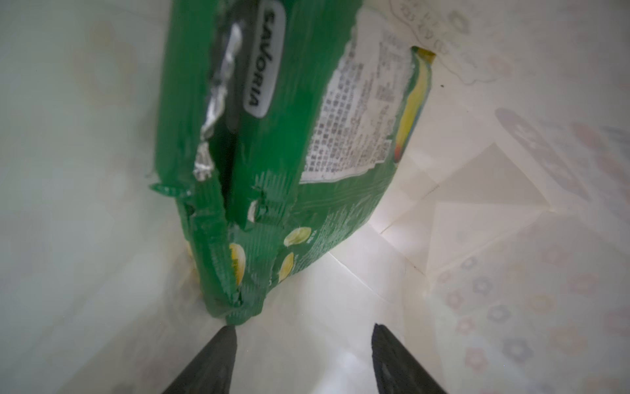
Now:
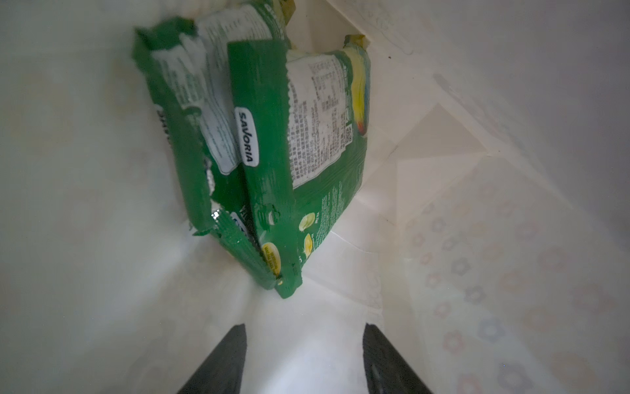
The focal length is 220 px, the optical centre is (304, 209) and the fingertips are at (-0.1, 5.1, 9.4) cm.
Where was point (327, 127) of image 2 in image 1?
[371, 123]
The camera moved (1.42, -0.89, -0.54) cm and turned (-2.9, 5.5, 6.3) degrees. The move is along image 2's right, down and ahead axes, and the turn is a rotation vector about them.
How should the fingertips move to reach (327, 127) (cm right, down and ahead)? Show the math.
In image 1: (371, 123)
Lens distortion: small
Without the rotation = (371, 123) rotated by (2.9, -5.5, -6.3) degrees = (339, 106)
Shift in y = 106 - 127 = -21 px
Pixels from centre = 106 - 209 = -103 px
Depth = (focal length * move down - pixels from centre * move ahead) / shift = (220 * (-0.89) - (-103) * (-0.54)) / (-21) = (-195.8 - 55.62) / (-21) = -251.42 / (-21) = 12.0 cm
Right of the camera: about 1.3 cm
Down from the camera: about -4.2 cm
Offset = (right, down, depth) - fingertips = (1.3, -4.2, 12.0) - (-0.1, 5.1, 9.4) = (1.4, -9.3, 2.6) cm
Between the fingers? no
